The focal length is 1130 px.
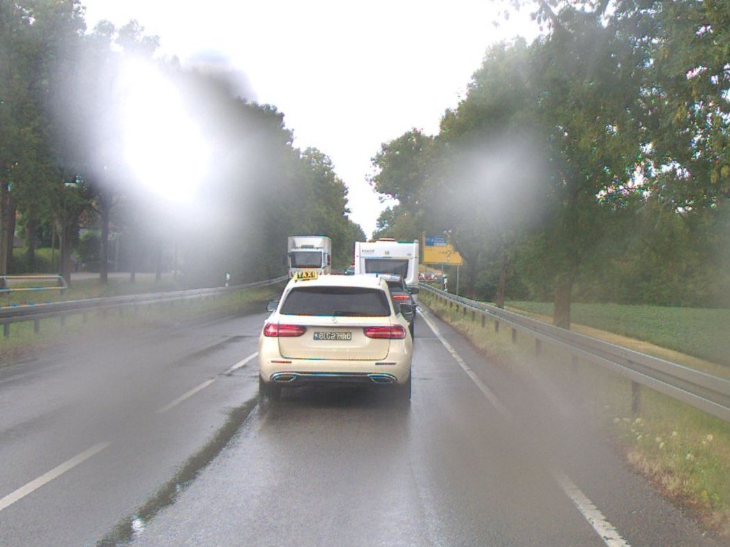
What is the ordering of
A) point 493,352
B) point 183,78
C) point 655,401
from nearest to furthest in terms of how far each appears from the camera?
point 655,401 → point 493,352 → point 183,78

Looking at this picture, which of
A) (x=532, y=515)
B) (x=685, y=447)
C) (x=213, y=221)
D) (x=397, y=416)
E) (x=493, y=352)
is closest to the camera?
(x=532, y=515)

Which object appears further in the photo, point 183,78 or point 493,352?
point 183,78

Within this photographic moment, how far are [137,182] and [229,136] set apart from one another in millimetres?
7949

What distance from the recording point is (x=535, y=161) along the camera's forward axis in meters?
32.7

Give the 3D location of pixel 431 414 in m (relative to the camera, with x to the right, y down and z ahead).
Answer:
(0.75, 1.49, 12.45)

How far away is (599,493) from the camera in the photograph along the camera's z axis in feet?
25.6

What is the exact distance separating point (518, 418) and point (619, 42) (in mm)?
9889

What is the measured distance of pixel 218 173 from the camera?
6368cm

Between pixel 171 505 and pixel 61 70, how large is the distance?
48.6m

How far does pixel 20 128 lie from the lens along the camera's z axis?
46797 mm

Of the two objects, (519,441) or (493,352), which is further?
(493,352)

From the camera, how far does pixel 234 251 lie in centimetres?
6726

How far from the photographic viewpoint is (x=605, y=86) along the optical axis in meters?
18.6

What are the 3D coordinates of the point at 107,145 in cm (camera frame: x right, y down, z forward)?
(-1175, -555, 5207)

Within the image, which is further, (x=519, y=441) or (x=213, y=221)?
(x=213, y=221)

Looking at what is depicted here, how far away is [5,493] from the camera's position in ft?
25.2

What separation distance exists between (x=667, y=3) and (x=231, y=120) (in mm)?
55051

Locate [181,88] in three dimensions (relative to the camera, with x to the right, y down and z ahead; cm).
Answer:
(-906, -875, 5629)

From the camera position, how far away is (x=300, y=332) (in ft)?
41.6

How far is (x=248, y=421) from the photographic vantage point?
40.6 ft

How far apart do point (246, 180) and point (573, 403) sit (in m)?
53.6

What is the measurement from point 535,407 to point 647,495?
5.09 m
